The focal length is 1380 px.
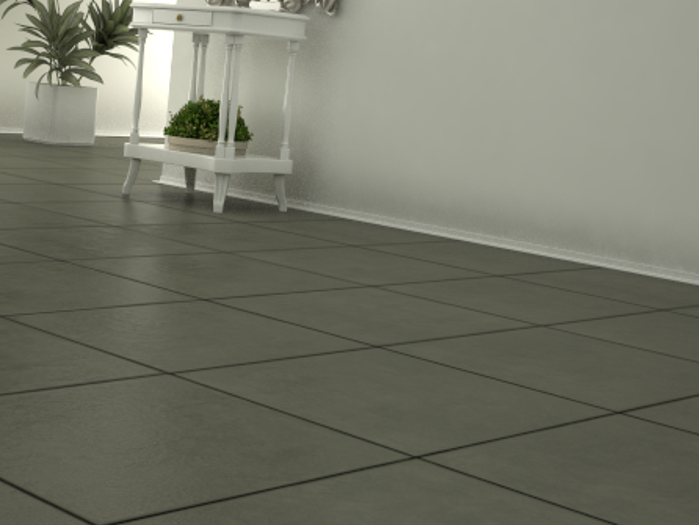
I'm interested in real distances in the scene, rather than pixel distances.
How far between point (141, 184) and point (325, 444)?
4175mm

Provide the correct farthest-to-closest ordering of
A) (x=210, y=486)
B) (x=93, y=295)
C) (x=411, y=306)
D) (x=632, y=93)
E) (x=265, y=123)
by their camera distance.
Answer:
(x=265, y=123), (x=632, y=93), (x=411, y=306), (x=93, y=295), (x=210, y=486)

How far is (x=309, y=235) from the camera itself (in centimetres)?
493

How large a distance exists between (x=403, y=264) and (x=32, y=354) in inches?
74.8

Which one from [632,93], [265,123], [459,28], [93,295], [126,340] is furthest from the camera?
[265,123]

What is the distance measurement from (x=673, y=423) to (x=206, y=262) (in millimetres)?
1819

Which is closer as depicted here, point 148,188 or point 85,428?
point 85,428

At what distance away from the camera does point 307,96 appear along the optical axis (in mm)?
5761

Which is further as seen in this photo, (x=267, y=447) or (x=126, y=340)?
(x=126, y=340)

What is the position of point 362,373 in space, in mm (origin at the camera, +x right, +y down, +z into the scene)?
(26, 219, 2792)

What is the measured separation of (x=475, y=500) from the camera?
2.03 meters

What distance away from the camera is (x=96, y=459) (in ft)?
6.77

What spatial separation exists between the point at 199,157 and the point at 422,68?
95 cm

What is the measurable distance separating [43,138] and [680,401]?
20.1 ft

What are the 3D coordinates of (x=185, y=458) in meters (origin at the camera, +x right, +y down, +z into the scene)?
(-0.25, 0.29, 2.11)

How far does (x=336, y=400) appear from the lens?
8.38ft

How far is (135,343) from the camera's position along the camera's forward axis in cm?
288

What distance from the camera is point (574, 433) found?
247cm

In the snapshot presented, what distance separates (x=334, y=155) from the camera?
5.67 metres

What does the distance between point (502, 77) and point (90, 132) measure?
13.1ft

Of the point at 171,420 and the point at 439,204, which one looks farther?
the point at 439,204

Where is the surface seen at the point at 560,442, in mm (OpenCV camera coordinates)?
(358, 303, 2400)

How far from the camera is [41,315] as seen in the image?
308 cm
